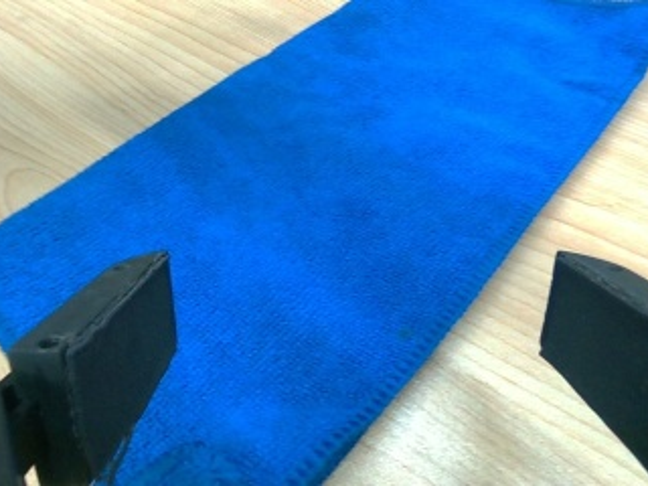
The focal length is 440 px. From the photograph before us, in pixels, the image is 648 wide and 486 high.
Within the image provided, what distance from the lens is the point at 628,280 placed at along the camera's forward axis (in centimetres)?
7.8

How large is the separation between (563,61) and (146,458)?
0.233 metres

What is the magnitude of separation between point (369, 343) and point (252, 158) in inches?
3.64

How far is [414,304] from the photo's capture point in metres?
0.140

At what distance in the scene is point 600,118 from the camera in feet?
0.601

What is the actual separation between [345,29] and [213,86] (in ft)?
0.255

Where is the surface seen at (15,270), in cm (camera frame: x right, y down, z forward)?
(-11.0, 1.0, 15.5)

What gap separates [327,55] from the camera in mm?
221

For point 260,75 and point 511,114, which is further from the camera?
point 260,75

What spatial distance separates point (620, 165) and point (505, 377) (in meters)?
0.108

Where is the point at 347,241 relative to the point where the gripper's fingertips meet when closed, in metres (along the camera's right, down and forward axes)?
(0.000, -0.007, 0.044)

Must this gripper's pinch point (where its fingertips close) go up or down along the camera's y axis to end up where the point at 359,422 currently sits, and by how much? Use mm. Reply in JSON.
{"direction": "down", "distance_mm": 43}

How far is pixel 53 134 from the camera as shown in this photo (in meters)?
0.212

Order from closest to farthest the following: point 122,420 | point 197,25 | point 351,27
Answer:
1. point 122,420
2. point 351,27
3. point 197,25

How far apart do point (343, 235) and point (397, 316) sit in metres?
0.036

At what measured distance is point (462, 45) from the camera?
8.66 inches

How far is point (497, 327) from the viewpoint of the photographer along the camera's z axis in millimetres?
139

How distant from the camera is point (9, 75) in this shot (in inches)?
9.74

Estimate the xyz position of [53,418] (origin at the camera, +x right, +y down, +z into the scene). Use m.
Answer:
(-0.037, 0.024, 0.060)

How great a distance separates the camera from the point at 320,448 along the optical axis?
0.100m

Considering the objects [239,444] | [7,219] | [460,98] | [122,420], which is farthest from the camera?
[460,98]

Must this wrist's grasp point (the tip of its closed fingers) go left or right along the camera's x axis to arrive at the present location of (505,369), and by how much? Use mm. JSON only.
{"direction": "right", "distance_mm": 46}

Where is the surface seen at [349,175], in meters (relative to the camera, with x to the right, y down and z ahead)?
(0.010, -0.027, 0.174)

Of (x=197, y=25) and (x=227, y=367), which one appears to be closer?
(x=227, y=367)

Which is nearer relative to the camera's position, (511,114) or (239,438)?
(239,438)

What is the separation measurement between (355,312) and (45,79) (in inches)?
8.83

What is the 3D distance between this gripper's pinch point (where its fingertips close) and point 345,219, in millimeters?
51
